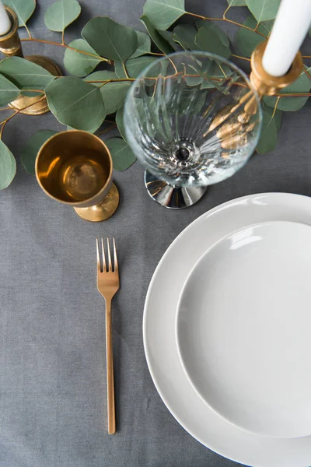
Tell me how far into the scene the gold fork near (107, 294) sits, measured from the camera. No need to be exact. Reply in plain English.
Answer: Its depth is about 637 mm.
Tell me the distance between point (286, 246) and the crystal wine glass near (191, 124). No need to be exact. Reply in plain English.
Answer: Roughly 149 mm.
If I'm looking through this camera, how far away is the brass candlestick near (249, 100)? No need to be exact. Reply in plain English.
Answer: The depth is 568 mm.
